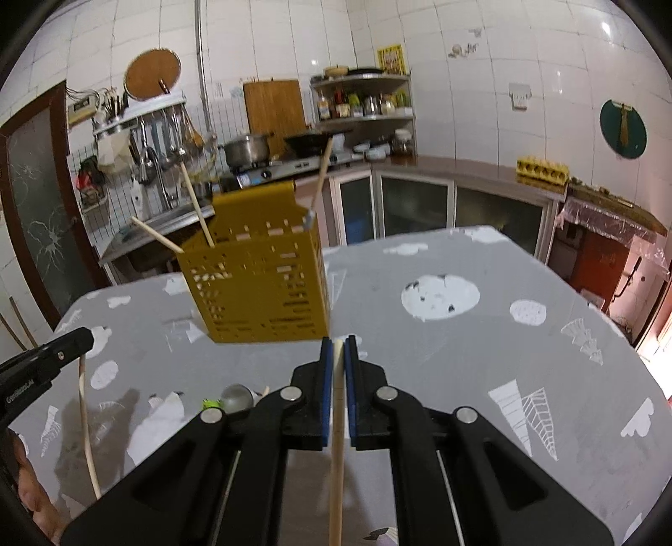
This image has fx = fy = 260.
What's the z-distance of the metal spoon at <235, 397> from the camera?
(A) 0.126 meters
(B) 0.219 meters
=> (B)
depth of pixel <415, 143>
(A) 8.145 meters
(B) 1.722 meters
(C) 3.745 meters
(D) 17.715 meters
=> (B)
What's the 3D distance pixel <479, 75> to pixel <528, 400>?
(A) 0.890 meters
(B) 1.801 meters
=> (B)
What's the spatial distance between pixel <166, 174> and the metal spoon at <235, 397>?
(A) 0.548 meters
(B) 0.898 meters
(C) 2.405 meters
(D) 1.470 meters
=> (D)
From this vantage point, how far off is pixel <528, 400>?
(A) 0.172 meters
(B) 0.097 meters
(C) 0.031 meters
(D) 0.055 meters
=> (A)
Between pixel <124, 292> and pixel <497, 157>, what's closest to the camera?
(A) pixel <124, 292>
(B) pixel <497, 157>
=> (A)
When you look at this picture and think about how far things are from the camera, which would you say is nearer, pixel <166, 174> or pixel <521, 408>?
(A) pixel <521, 408>
(B) pixel <166, 174>
=> (A)
What distance is pixel <479, 75> from the camera at?
(A) 4.034 meters
(B) 2.596 meters
(C) 1.670 meters
(D) 1.074 meters
=> (D)
